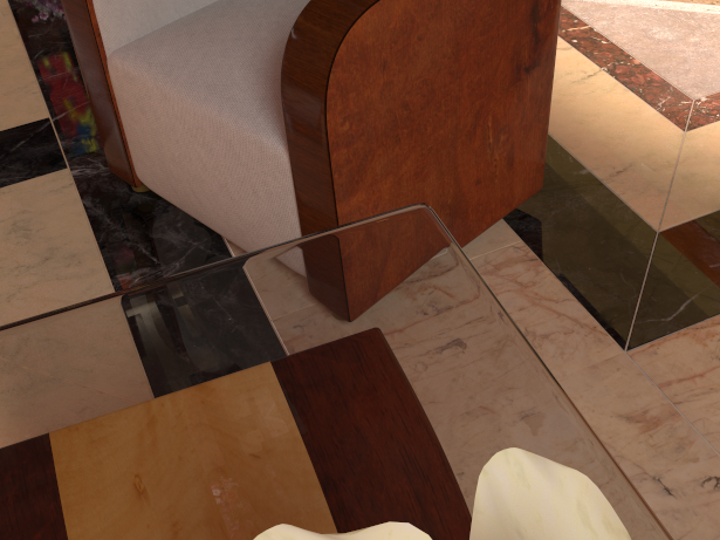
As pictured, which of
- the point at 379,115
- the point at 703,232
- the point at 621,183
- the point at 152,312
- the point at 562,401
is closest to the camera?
the point at 562,401

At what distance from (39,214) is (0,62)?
0.73 meters

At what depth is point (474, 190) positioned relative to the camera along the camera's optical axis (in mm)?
1821

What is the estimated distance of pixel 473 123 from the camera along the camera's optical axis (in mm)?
1731

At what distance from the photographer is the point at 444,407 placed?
1.00 metres

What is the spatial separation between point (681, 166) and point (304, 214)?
2.81 feet

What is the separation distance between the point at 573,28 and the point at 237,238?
114 centimetres

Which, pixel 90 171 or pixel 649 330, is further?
pixel 90 171

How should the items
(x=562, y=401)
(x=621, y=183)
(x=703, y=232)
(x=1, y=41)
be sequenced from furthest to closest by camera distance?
1. (x=1, y=41)
2. (x=621, y=183)
3. (x=703, y=232)
4. (x=562, y=401)

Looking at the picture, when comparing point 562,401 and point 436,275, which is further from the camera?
point 436,275

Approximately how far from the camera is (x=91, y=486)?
0.97 m

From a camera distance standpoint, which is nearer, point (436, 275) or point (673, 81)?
point (436, 275)

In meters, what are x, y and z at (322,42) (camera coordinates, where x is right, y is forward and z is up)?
(-0.05, 1.44, 0.32)

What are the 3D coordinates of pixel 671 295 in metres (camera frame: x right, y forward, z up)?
(0.54, 1.80, -0.04)

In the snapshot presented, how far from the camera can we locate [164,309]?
3.75ft

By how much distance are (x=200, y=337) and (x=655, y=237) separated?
1092 millimetres

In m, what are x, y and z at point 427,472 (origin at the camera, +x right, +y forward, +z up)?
(0.06, 0.95, -0.18)

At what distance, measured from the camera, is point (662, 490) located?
4.92ft

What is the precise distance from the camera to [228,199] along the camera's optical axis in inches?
70.8

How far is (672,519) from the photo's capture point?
4.79 feet

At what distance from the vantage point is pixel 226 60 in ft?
5.87

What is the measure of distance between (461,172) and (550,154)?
1.46 feet

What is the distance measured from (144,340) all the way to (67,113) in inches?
58.3
